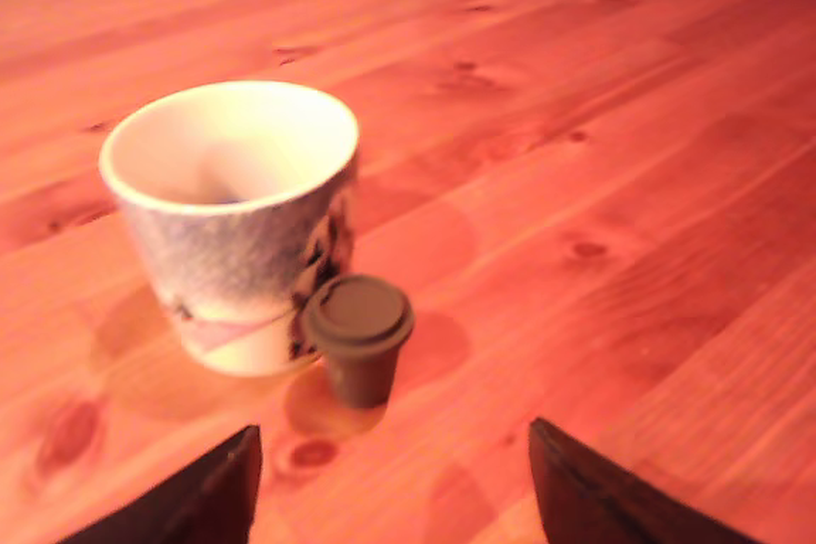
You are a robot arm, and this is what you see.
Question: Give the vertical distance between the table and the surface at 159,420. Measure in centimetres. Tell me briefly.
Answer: Its height is 0.0 centimeters.

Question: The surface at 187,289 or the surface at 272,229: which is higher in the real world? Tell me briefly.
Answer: It's the surface at 272,229.

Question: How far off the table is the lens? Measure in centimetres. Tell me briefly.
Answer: It's 18.8 centimeters up.

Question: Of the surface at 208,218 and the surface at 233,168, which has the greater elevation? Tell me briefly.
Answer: The surface at 208,218 is higher.

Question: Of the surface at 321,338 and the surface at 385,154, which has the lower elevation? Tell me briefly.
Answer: It's the surface at 385,154.

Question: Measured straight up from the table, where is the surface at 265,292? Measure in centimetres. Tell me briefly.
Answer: Its height is 4.5 centimeters.

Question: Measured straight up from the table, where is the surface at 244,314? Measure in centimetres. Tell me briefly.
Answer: Its height is 3.6 centimeters.

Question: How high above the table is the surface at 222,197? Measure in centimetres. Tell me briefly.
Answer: Its height is 3.8 centimeters.

